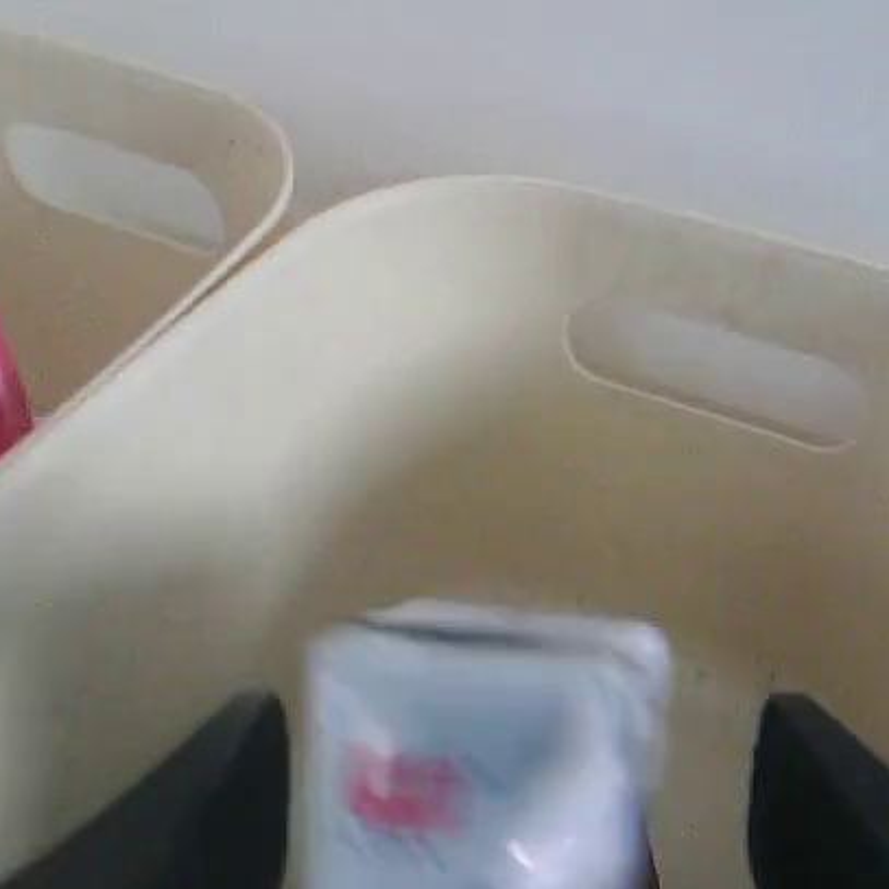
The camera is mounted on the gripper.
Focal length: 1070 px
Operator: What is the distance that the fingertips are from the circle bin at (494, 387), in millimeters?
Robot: I'd put it at 184mm.
